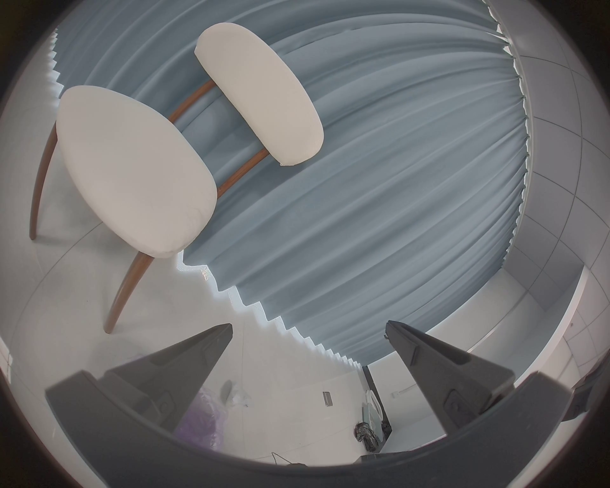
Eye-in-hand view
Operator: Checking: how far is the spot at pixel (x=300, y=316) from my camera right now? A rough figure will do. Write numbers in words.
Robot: one hundred six centimetres
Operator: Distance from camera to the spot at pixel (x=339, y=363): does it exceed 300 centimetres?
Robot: no
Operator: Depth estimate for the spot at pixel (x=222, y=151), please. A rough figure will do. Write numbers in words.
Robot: fifty-two centimetres
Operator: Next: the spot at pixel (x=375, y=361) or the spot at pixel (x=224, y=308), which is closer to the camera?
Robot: the spot at pixel (x=224, y=308)
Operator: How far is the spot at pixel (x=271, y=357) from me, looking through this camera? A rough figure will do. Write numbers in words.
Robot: eighty-one centimetres
